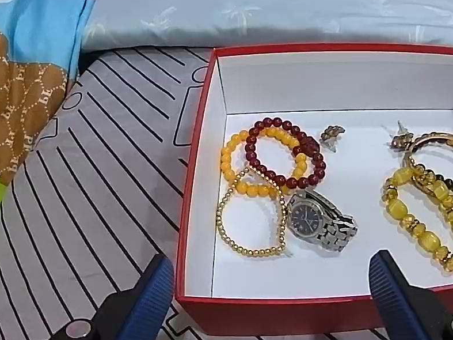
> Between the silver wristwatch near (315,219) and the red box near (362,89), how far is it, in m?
0.121 m
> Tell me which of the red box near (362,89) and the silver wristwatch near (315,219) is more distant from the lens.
the red box
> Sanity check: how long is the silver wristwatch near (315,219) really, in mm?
44 mm
